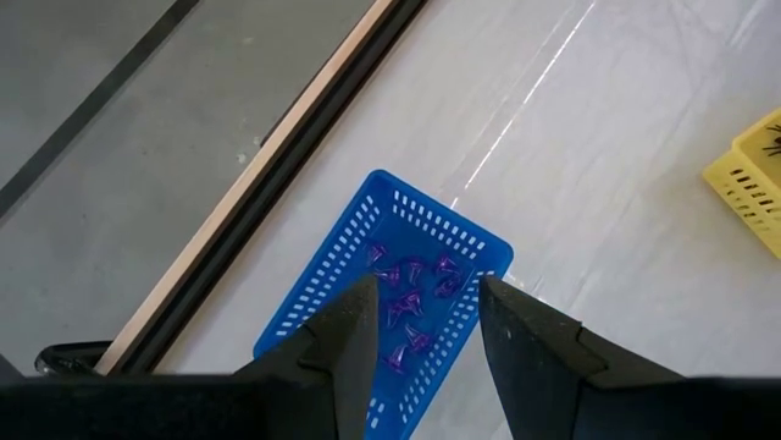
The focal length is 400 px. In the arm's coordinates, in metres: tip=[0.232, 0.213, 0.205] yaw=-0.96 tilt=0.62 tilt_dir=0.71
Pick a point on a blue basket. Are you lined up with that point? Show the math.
Blue basket: pixel (394, 218)
Where the gripper would land if lowered straight down: (428, 318)
Gap right in the image ≈ -0.025 m
Gap up in the image ≈ 0.078 m
Image right, in the arm's axes = (cos(yaw), sin(yaw)) = (cos(-0.96), sin(-0.96)) = (0.574, -0.819)
Image up, in the arm's axes = (-sin(yaw), cos(yaw)) = (0.819, 0.574)
Move = gap right × image right + gap up × image up = -0.025 × (0.574, -0.819) + 0.078 × (0.819, 0.574) = (0.050, 0.065) m
New position = tip + move = (0.232, 0.213) + (0.050, 0.065) = (0.282, 0.278) m
Distance to move = √(0.050² + 0.065²) = 0.082 m
Lined up (within 0.02 m)? 0.082 ≥ 0.02, so no
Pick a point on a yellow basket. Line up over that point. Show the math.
Yellow basket: pixel (745, 175)
Where the gripper would land if lowered straight down: (428, 318)
Gap right in the image ≈ 0.225 m
Gap up in the image ≈ 0.094 m
Image right, in the arm's axes = (cos(yaw), sin(yaw)) = (cos(-0.96), sin(-0.96)) = (0.574, -0.819)
Image up, in the arm's axes = (-sin(yaw), cos(yaw)) = (0.819, 0.574)
Move = gap right × image right + gap up × image up = 0.225 × (0.574, -0.819) + 0.094 × (0.819, 0.574) = (0.206, -0.130) m
New position = tip + move = (0.232, 0.213) + (0.206, -0.130) = (0.438, 0.083) m
Distance to move = √(0.206² + (-0.130)²) = 0.244 m
Lined up to begin with (within 0.02 m)? 0.244 ≥ 0.02, so no
